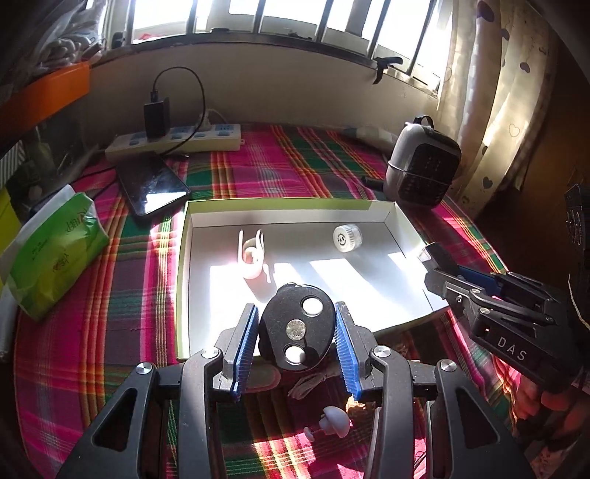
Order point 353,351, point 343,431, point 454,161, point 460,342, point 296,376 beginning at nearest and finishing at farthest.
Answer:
1. point 353,351
2. point 343,431
3. point 296,376
4. point 460,342
5. point 454,161

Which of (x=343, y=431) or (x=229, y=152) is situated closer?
(x=343, y=431)

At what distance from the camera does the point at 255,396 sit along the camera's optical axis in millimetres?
135

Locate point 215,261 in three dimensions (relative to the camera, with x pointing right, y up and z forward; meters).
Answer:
(-0.072, -0.010, 0.199)

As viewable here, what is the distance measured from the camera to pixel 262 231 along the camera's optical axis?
234 mm

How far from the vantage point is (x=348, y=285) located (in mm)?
211

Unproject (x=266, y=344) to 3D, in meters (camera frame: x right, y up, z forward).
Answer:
(-0.014, -0.047, 0.107)

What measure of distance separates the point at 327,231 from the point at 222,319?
0.148 m

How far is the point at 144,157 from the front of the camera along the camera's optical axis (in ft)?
0.925

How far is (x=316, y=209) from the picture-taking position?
0.793 ft

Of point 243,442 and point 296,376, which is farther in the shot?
point 296,376

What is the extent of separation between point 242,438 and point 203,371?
9.7 cm

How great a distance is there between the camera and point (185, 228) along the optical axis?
18.0cm

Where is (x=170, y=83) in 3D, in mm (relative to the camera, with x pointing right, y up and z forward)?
(-252, 341, 319)

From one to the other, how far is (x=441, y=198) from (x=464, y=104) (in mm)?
325

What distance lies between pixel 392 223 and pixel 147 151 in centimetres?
39.3

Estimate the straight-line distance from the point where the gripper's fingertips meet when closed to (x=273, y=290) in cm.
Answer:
6.5

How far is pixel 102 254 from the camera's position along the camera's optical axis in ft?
0.574

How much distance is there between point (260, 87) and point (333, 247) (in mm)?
399

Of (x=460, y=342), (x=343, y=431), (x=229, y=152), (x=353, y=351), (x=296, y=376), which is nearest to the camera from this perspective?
(x=353, y=351)

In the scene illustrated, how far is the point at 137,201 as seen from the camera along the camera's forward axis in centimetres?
21.9

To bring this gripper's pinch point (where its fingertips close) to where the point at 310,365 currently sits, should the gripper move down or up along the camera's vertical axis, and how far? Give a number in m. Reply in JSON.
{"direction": "down", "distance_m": 0.021}

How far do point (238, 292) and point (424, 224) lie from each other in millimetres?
293

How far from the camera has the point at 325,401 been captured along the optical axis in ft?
0.458

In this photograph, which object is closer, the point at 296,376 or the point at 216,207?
the point at 296,376

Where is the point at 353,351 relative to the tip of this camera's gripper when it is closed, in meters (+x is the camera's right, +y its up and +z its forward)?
(0.023, -0.004, -0.051)

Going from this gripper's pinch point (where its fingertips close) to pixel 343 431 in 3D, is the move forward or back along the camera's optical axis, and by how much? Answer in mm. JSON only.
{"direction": "back", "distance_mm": 21}
